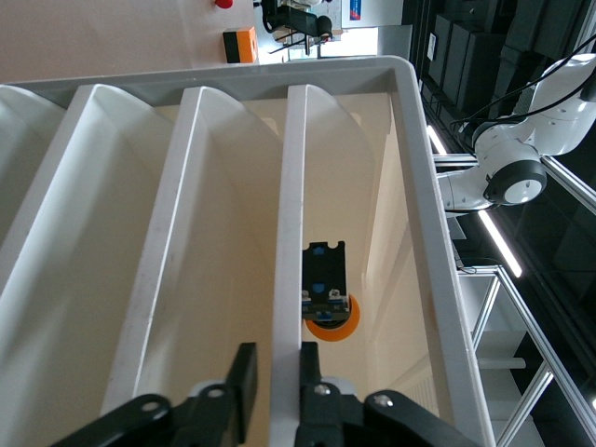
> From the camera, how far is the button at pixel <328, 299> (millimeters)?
188 mm
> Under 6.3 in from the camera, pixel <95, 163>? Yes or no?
No
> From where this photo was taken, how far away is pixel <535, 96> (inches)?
25.9 in
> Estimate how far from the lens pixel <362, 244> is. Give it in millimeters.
353 mm
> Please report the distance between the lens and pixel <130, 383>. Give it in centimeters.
14.4 cm
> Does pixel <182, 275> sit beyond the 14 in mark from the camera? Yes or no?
No
